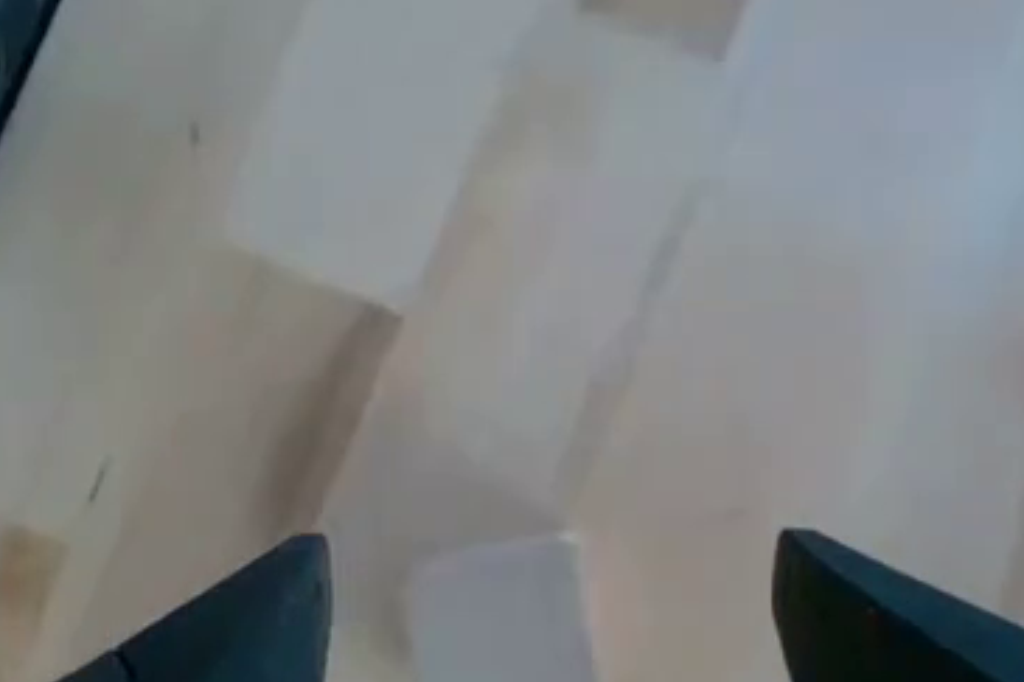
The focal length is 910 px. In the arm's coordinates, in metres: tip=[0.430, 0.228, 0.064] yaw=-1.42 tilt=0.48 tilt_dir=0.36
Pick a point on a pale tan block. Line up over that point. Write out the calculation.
Pale tan block: pixel (500, 641)
Where the gripper would land: (565, 550)
Error right in the picture ≈ -0.013 m
Error up in the picture ≈ -0.017 m
Picture right, in the arm's axes = (cos(yaw), sin(yaw)) = (cos(-1.42), sin(-1.42)) = (0.150, -0.989)
Picture up, in the arm's axes = (-sin(yaw), cos(yaw)) = (0.989, 0.150)
Move = error right × picture right + error up × picture up = -0.013 × (0.150, -0.989) + (-0.017) × (0.989, 0.150) = (-0.019, 0.010) m
Target = tip + move = (0.430, 0.228) + (-0.019, 0.010) = (0.411, 0.238) m
Distance to move = √((-0.019)² + 0.010²) = 0.021 m
Lined up to begin with (within 0.02 m)? 0.021 ≥ 0.02, so no
